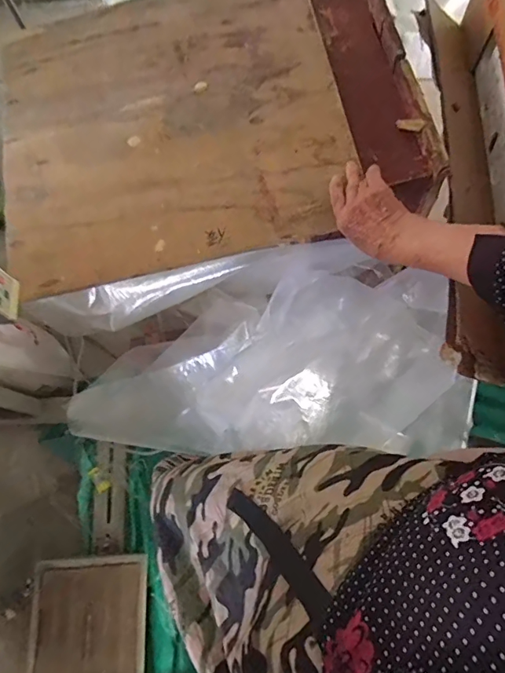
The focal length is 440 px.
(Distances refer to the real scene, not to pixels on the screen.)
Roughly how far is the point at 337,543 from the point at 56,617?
0.713 m

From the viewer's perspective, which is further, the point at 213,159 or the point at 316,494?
the point at 213,159

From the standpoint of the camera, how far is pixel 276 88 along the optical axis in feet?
2.172

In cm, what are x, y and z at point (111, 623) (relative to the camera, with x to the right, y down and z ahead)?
(-27.9, 56.9, 84.4)

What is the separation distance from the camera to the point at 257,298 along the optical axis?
95.3cm

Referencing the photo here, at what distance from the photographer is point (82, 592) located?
2.775ft

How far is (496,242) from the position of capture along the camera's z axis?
0.412 meters

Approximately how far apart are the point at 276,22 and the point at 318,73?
0.400ft

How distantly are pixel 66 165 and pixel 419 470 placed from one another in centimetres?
63.1

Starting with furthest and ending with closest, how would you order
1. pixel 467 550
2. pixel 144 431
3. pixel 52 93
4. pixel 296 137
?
pixel 144 431
pixel 52 93
pixel 296 137
pixel 467 550

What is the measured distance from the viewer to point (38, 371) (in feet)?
2.996

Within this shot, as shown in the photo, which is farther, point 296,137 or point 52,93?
point 52,93

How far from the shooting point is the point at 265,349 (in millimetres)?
704

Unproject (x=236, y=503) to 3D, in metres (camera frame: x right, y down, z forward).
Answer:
(-0.019, 0.198, 0.509)

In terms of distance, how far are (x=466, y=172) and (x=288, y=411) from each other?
1.415ft

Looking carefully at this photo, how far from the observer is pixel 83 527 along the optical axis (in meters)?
0.937

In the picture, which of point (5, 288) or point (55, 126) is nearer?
point (5, 288)

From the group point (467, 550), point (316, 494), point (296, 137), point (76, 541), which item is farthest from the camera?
point (76, 541)

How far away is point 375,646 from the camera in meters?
0.264

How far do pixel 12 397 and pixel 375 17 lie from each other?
3.025 feet

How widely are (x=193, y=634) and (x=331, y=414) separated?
0.345m

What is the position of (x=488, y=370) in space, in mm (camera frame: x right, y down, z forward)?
(310, 45, 571)

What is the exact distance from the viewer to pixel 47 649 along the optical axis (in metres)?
0.792
